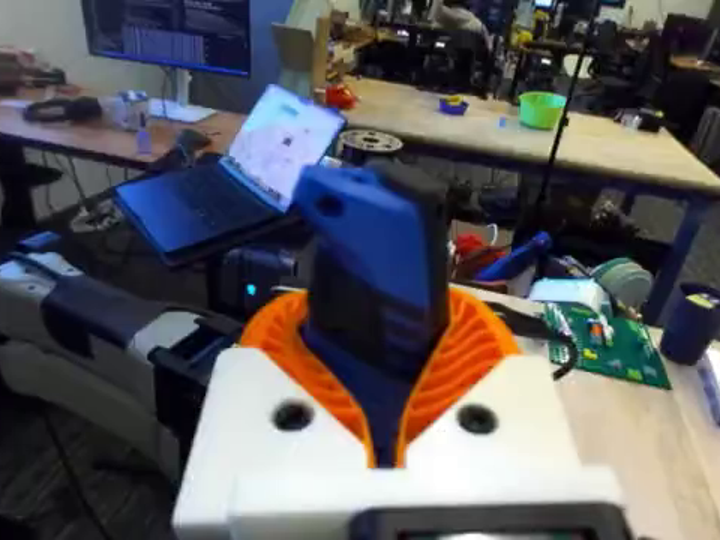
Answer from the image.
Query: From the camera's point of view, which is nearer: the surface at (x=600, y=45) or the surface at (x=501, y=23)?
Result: the surface at (x=501, y=23)
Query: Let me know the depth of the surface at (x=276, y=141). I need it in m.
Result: roughly 1.13 m
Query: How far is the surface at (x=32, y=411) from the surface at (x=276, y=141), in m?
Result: roughly 1.22 m
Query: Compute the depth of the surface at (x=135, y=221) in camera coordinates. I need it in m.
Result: roughly 1.02 m
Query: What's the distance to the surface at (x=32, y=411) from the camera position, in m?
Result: roughly 1.69 m
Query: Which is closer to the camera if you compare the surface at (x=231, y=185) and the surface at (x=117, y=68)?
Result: the surface at (x=231, y=185)
